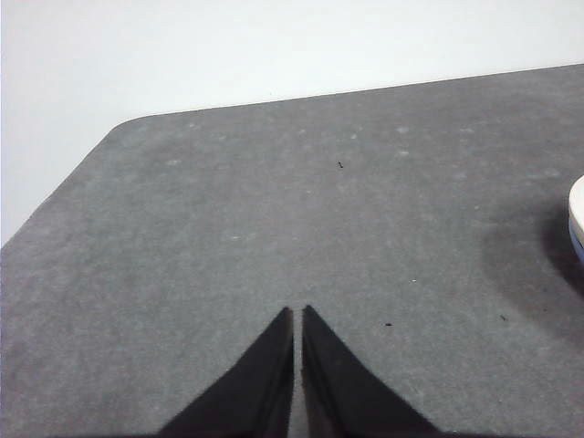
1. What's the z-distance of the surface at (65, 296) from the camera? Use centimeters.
33.2 cm
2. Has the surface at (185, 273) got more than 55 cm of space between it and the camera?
no
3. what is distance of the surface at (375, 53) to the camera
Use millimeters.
666 mm
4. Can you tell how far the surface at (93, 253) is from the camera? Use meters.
0.380 m
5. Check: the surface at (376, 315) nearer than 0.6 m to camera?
yes
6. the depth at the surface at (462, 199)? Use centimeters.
38.9 cm
